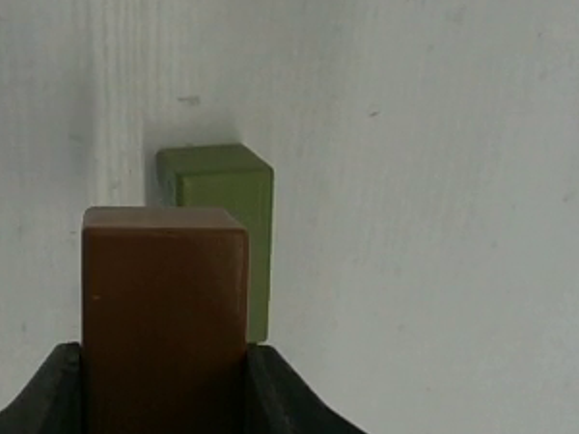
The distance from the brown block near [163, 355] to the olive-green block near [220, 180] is 9.1 cm.
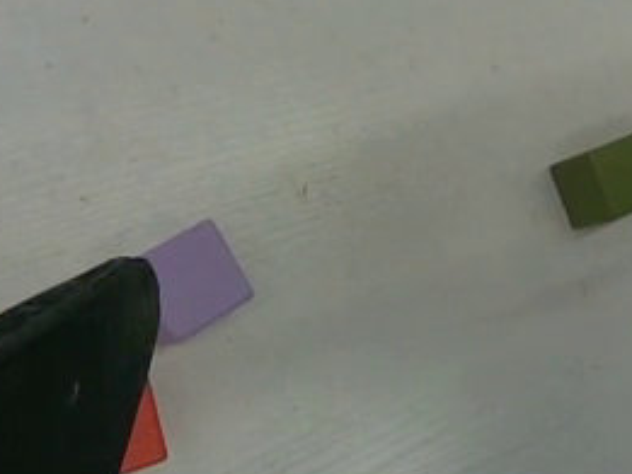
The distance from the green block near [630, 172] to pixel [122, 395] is 29.1 cm.
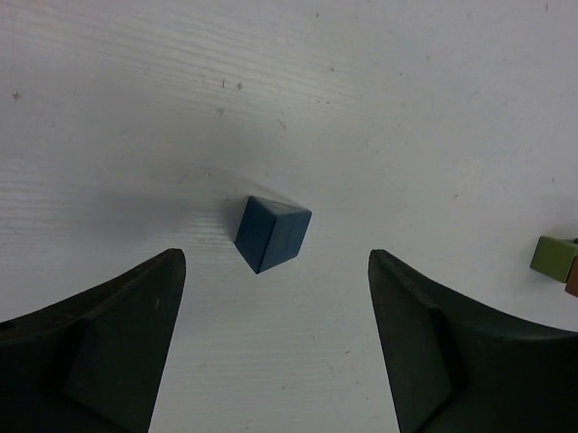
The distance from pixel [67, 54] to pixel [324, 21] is 12.1 cm.
